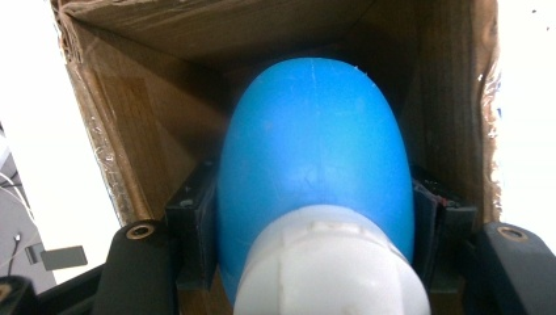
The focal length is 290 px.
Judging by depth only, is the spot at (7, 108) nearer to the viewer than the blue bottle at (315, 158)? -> No
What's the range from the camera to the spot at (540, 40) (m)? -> Approx. 0.212 metres
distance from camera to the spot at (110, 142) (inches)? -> Approx. 3.0 inches
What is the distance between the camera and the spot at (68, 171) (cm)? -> Approx. 27.3 centimetres
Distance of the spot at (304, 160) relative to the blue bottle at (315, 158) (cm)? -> Approx. 0.3 centimetres
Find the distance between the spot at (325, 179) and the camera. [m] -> Approx. 0.067 metres
